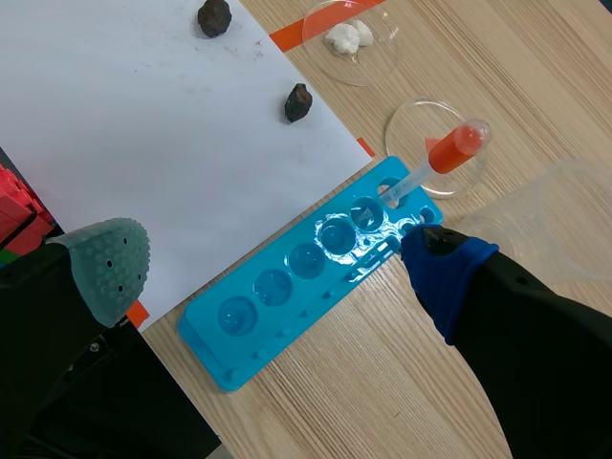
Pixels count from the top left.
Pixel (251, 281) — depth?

It's 9.4 inches away.

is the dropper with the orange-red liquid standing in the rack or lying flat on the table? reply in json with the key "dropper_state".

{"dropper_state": "standing in the rack"}

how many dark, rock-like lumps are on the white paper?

there are two dark lumps on the paper.

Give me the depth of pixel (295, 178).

Estimated at 11.3 inches.

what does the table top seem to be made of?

it looks like wood, or something with a wood-grain finish.

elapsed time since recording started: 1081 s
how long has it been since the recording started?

1081 seconds

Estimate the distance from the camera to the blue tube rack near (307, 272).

Approximately 10.0 inches.

